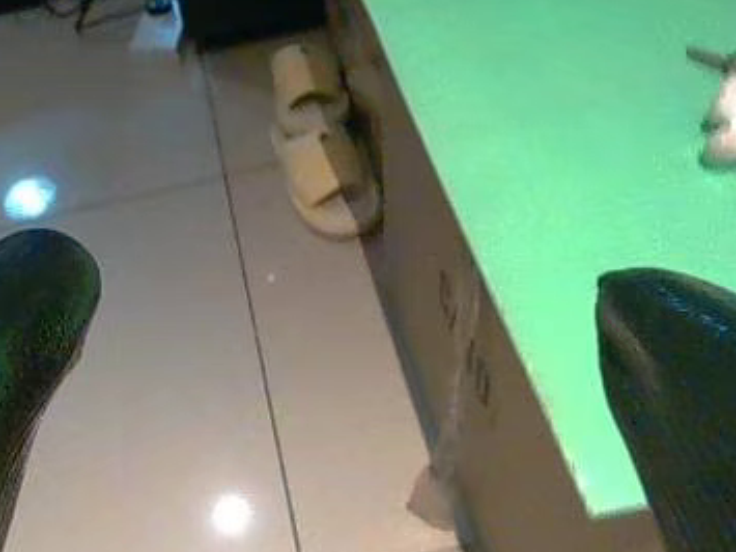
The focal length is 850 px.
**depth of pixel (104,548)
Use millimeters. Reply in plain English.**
811 millimeters.

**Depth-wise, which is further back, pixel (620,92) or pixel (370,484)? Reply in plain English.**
Farther: pixel (370,484)

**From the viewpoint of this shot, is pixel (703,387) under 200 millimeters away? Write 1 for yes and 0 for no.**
1

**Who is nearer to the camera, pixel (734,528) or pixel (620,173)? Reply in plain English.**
That's pixel (734,528).

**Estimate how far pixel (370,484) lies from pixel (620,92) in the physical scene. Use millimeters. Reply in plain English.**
It's about 575 millimeters.

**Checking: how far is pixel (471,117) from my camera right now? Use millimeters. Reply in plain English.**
The depth is 347 millimeters.

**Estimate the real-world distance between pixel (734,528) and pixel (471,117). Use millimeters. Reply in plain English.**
Looks like 281 millimeters.

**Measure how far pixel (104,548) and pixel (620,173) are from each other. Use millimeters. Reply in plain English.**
Approximately 673 millimeters.

